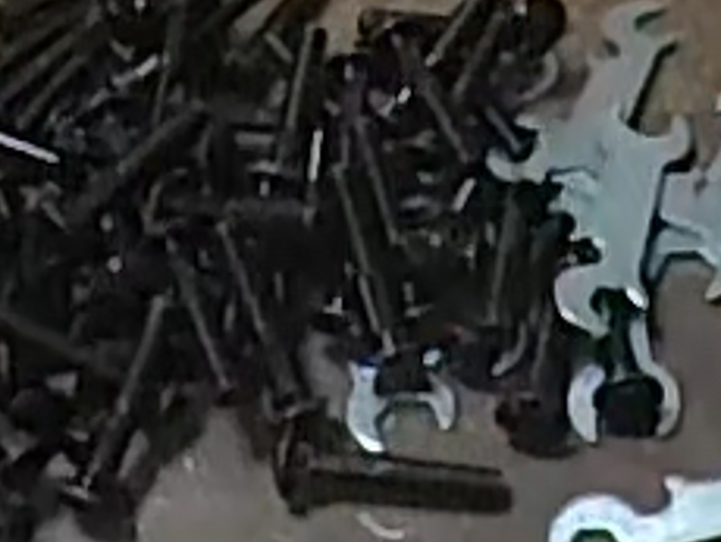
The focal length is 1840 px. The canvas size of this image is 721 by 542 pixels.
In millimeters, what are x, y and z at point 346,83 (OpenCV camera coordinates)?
(-4, -57, 554)

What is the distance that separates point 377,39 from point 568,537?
0.17m

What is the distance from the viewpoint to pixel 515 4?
564mm

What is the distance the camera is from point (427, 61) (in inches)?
21.77

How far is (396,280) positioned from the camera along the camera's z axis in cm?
50.6

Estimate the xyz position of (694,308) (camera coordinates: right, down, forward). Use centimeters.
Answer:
(9.3, 1.1, 51.0)

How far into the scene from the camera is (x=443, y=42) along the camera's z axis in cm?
55.8

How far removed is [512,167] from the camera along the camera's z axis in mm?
545

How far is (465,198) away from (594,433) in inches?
3.42

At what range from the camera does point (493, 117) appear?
55.5 centimetres

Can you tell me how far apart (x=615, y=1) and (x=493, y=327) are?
6.01 inches

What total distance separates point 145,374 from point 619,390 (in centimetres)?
12.5

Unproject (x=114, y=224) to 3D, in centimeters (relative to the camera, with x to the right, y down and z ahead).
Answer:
(-6.9, -1.3, 52.6)

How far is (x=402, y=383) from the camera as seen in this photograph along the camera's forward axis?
509 millimetres

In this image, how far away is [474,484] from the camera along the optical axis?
1.585 ft

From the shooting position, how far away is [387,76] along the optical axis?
55.3 centimetres
